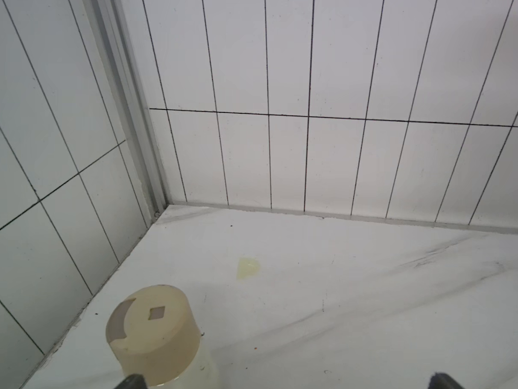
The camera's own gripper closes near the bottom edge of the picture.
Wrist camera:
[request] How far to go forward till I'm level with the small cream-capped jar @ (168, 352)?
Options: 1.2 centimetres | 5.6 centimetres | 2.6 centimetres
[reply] 5.6 centimetres
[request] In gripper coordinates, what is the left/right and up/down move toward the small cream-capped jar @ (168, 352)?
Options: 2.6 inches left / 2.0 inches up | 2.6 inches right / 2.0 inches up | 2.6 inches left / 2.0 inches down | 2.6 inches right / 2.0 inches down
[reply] 2.6 inches left / 2.0 inches down
